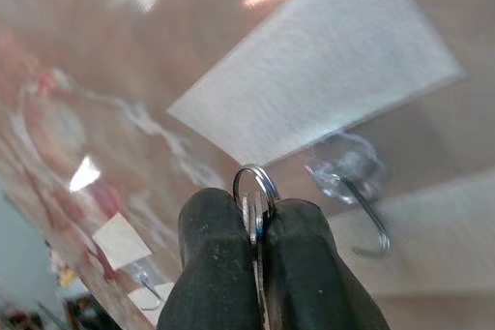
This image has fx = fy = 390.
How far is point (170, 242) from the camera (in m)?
0.223
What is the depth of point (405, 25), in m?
0.081
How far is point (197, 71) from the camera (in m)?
0.128
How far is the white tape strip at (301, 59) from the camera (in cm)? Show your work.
Real span ~ 3.5 cm
Edge pixels: (279, 10), (333, 132)
Span in the image = sqrt((333 - 279)**2 + (132 - 10)**2) = 133 px
Depth = focal length * real span / span in the image = 390 * 3.5 / 133 = 10.3 cm
